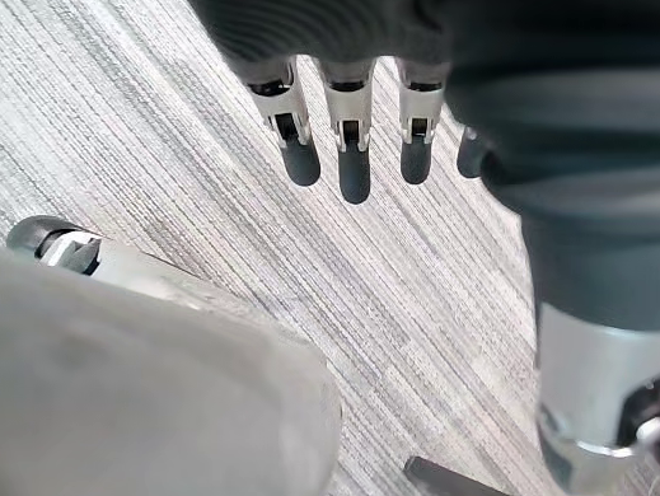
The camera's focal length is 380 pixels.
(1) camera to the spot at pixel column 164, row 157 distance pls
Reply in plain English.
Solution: The z-distance from the camera to the spot at pixel column 164, row 157 is 455 mm.
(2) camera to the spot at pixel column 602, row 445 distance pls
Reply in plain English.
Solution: The z-distance from the camera to the spot at pixel column 602, row 445 is 60 mm.
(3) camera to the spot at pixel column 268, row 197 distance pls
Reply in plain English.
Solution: The z-distance from the camera to the spot at pixel column 268, row 197 is 481 mm.
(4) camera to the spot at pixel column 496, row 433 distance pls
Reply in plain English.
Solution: The z-distance from the camera to the spot at pixel column 496, row 433 is 499 mm.
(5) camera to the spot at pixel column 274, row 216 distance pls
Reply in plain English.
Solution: The z-distance from the camera to the spot at pixel column 274, row 216 is 476 mm.
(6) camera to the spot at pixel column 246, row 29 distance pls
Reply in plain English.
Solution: The z-distance from the camera to the spot at pixel column 246, row 29 is 74 mm.
